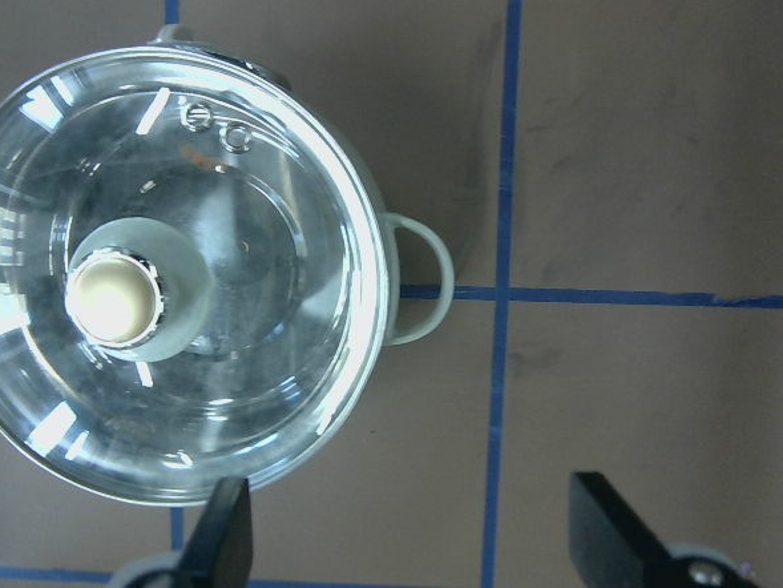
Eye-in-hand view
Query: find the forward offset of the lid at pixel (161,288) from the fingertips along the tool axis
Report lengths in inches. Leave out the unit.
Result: 4.4
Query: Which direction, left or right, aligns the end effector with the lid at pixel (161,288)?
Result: left
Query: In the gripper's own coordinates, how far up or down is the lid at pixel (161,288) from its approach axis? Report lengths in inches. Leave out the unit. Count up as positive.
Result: 1.6
